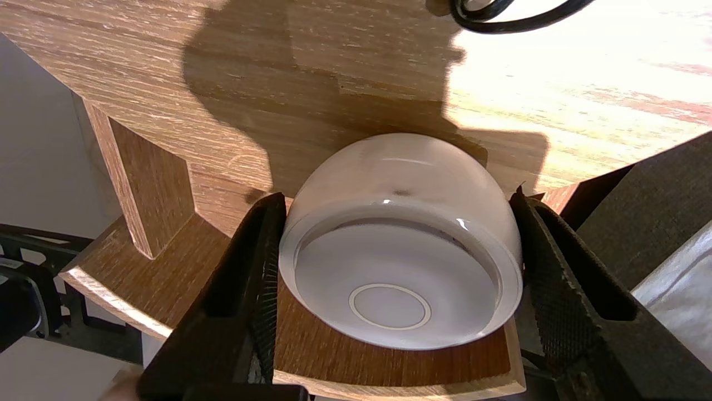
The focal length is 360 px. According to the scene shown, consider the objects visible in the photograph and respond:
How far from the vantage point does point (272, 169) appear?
160 millimetres

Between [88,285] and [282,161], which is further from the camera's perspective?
[88,285]

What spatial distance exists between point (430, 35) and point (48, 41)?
14.1cm

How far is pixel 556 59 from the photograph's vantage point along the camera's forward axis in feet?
0.344

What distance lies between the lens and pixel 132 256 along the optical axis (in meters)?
0.275

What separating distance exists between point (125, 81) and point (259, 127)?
54 millimetres

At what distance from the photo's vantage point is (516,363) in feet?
0.772

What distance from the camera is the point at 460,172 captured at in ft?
0.313

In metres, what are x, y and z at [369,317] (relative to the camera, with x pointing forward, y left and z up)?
(0.109, -0.004, -0.035)

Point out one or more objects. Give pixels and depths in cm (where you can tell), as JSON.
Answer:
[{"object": "white bowl", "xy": [398, 278]}, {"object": "table", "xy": [167, 67], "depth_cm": 13.4}]

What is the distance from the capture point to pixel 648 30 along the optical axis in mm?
94

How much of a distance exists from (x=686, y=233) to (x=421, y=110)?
538 millimetres

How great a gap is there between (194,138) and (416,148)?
0.340 feet

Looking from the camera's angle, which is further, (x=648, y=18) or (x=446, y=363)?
(x=446, y=363)

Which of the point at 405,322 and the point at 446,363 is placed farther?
the point at 446,363

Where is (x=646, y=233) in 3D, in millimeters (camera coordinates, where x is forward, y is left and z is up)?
(528, -427, -45)

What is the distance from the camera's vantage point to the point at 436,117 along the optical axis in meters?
0.127

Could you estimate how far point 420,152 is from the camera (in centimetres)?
9.8
